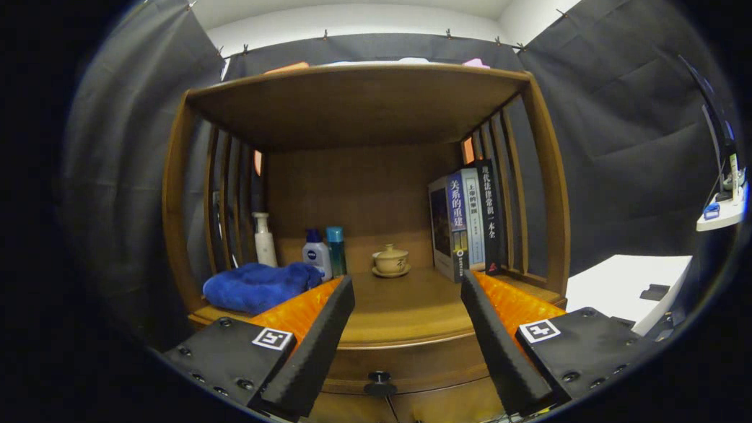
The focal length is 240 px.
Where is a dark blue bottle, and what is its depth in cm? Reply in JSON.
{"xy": [316, 251], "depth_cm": 45.2}
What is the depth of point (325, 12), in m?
1.248
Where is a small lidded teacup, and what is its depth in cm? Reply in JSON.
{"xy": [390, 260], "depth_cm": 45.8}
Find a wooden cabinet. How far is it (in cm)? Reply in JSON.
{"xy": [369, 202], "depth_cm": 55.8}
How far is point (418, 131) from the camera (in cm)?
49.7
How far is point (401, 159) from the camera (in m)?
0.585
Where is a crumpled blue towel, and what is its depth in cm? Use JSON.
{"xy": [258, 286], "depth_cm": 25.2}
